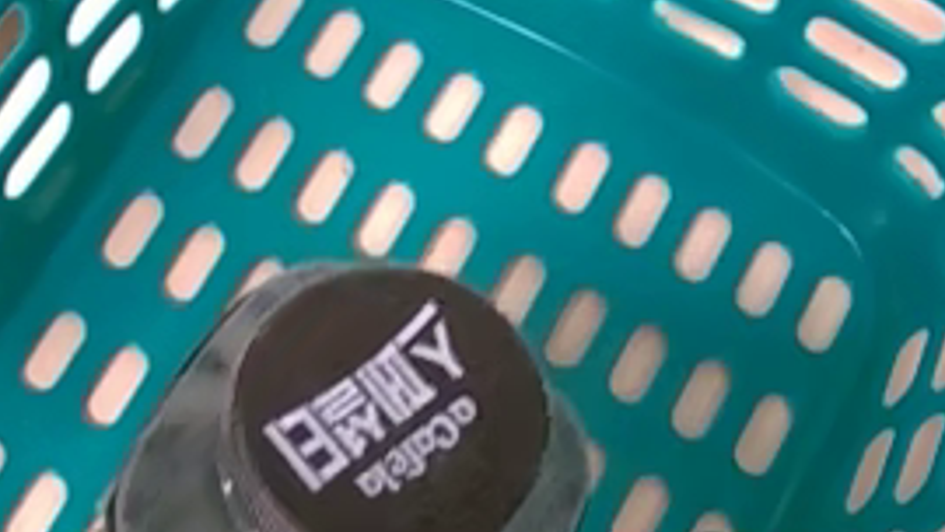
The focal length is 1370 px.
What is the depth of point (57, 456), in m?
0.33
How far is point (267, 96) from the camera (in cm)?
35.6
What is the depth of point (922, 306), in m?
0.33
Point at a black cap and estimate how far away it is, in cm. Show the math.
Position in the image: (390, 400)
Endpoints: (225, 430), (547, 430)
Size in the image = 547 − 225 = 322 px
Actual size ≈ 3.9 cm
Depth = focal length × actual size / size in the image = 1370 × 3.9 / 322 = 16.6 cm
